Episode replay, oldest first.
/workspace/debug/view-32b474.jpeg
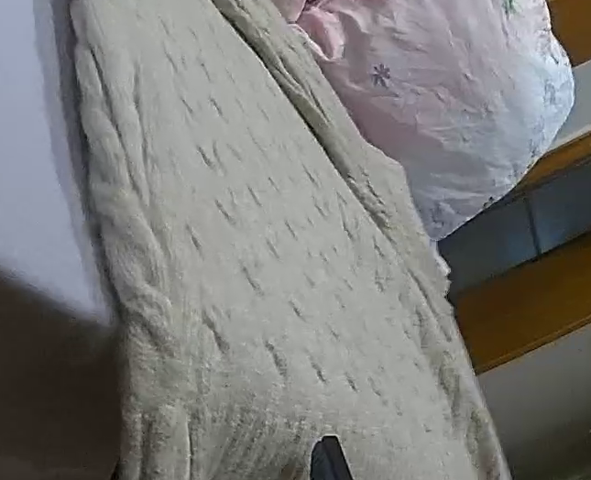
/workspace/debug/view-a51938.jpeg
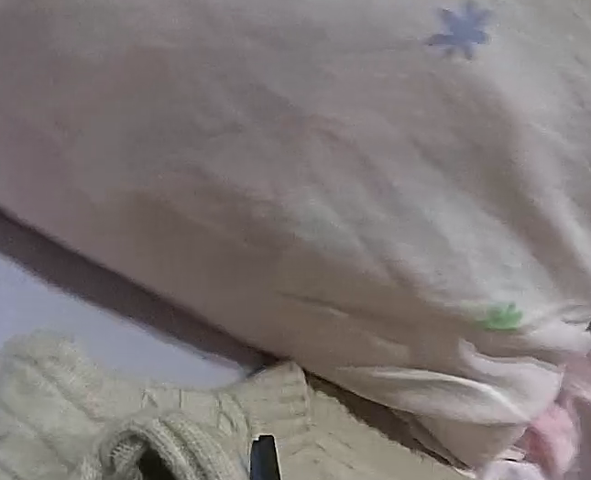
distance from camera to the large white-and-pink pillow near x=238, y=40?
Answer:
12.3 cm
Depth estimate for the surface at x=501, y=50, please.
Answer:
14.6 cm
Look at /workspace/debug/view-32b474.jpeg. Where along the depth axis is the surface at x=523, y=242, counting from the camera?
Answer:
188.7 cm
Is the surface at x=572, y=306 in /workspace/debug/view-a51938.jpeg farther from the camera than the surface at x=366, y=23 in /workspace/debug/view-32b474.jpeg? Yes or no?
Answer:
no
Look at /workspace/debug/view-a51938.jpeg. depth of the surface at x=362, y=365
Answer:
20.3 cm
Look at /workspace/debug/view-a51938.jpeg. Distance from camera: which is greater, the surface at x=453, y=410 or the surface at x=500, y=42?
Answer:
the surface at x=453, y=410
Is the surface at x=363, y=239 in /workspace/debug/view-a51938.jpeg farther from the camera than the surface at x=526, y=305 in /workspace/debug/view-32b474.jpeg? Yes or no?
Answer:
no
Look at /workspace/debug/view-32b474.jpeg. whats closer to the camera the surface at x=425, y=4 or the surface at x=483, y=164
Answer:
the surface at x=425, y=4
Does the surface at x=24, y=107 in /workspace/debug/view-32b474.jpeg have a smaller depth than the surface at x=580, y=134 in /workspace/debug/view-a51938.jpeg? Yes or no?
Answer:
yes
